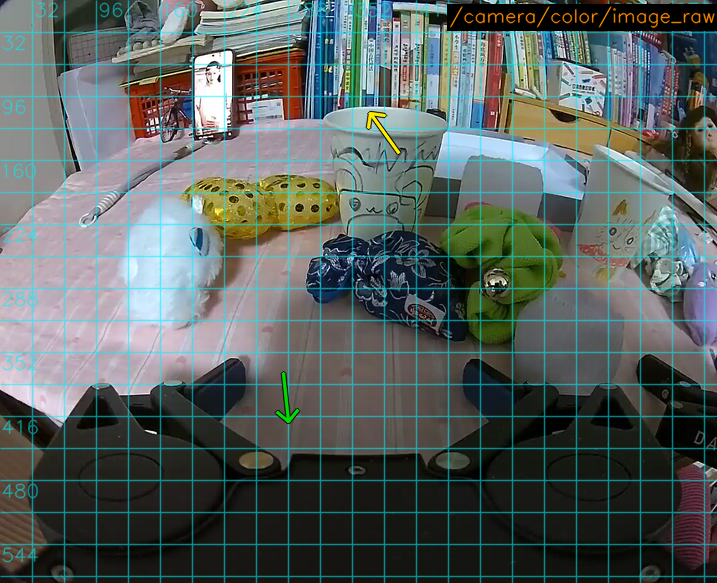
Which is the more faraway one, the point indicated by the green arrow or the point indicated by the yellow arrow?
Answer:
point indicated by the yellow arrow
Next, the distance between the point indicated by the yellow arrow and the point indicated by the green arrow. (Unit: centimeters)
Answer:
19.6
